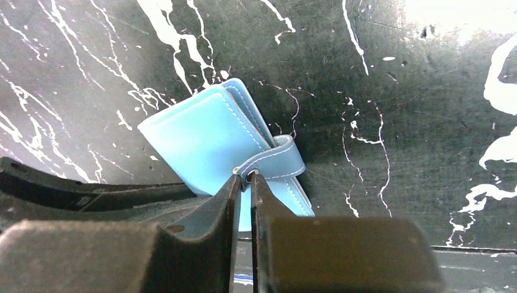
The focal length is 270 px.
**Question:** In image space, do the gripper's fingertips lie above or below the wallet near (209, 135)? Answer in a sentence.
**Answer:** In the 2D image, the gripper's fingertips are below the wallet near (209, 135).

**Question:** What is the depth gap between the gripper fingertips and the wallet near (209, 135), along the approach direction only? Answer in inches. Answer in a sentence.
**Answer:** Along the gripper's pointing direction, the wallet near (209, 135) lies ahead of the fingertips by 0.6 inches.

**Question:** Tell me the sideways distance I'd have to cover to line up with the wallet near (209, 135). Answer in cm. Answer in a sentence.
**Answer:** To be in line with the wallet near (209, 135), the fingertips should slide 1.9 centimeters to the left.

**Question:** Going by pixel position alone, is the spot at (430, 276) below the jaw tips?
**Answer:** Yes.

